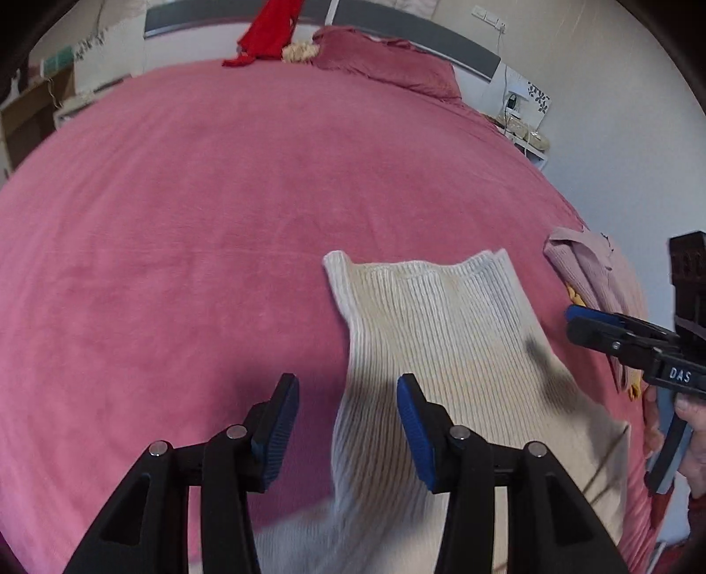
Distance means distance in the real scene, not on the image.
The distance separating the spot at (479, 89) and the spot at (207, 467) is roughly 187 cm.
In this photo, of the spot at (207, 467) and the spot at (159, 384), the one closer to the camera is the spot at (207, 467).
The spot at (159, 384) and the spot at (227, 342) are 6 cm apart.
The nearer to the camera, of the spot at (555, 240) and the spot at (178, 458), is the spot at (178, 458).
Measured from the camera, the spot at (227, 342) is 19 cm away.
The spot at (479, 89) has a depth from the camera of 110 cm.
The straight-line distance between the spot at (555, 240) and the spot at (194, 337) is 54 cm.
